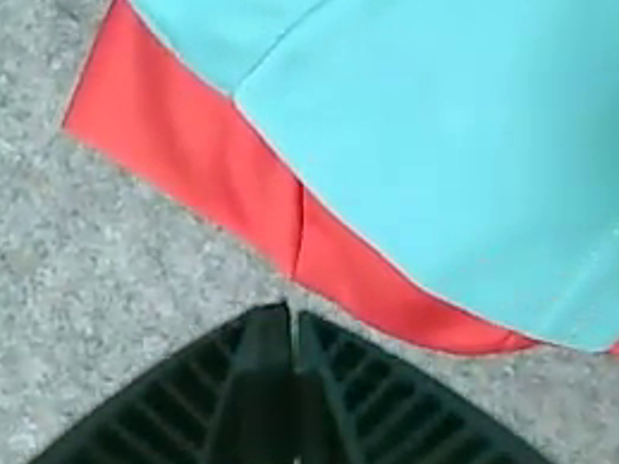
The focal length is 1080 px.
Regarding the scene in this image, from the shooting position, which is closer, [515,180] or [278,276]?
[515,180]

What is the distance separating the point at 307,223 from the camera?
0.864ft

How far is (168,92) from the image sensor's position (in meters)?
0.269

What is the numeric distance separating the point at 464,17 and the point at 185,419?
0.383 ft

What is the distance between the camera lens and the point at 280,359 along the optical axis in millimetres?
124

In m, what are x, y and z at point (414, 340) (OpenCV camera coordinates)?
(0.026, 0.027, 0.267)

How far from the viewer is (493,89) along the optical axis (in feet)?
0.678

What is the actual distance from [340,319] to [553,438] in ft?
0.202

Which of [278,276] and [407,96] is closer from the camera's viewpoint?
[407,96]

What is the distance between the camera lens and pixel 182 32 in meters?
0.236

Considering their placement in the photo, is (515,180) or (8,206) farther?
(8,206)

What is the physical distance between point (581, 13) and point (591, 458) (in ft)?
0.409

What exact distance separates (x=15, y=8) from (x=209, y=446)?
0.218 m

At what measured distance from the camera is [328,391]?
0.115m

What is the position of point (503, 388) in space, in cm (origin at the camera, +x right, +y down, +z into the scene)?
(4.9, 4.0, 27.5)

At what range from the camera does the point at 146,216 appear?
0.968ft

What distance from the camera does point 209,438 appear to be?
0.108 m

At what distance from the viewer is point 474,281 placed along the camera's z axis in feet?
0.749

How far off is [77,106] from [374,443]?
18.9 cm

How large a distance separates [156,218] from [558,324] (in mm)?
117

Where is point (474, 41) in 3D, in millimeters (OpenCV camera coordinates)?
(32, -36, 204)
